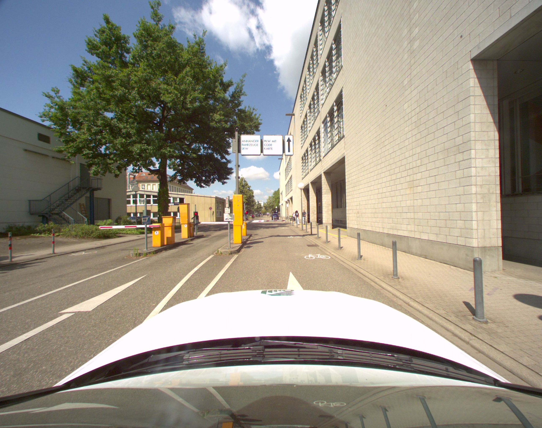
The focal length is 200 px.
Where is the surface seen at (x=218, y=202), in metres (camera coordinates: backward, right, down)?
(-42.29, -11.66, -2.18)

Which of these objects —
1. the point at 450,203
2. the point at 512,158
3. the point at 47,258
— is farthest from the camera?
the point at 47,258

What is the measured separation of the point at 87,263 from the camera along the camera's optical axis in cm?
687

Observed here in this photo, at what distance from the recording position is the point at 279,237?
12474mm

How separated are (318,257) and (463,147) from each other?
476 cm

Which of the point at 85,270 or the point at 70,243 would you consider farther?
the point at 70,243

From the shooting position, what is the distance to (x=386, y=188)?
26.2ft

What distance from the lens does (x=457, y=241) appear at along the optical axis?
5.00 meters

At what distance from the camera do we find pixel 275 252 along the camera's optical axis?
7.83m

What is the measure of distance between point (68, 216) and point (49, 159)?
4.79m

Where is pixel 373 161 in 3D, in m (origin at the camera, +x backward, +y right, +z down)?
(-8.90, 4.34, -2.24)

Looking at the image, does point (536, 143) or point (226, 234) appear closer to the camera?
point (536, 143)

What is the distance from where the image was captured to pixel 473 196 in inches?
183

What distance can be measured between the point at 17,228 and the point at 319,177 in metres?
22.4

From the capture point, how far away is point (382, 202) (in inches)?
324

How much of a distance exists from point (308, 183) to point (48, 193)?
23211 mm

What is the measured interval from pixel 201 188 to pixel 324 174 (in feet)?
54.7

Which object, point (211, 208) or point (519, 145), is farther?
point (211, 208)

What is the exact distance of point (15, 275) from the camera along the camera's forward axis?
18.4ft

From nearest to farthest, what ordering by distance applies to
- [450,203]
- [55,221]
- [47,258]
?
[450,203], [47,258], [55,221]

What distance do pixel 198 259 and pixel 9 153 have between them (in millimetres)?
17988

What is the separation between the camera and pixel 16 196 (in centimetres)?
1419

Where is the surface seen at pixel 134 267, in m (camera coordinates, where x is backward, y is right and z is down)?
(-5.91, -4.09, 1.57)
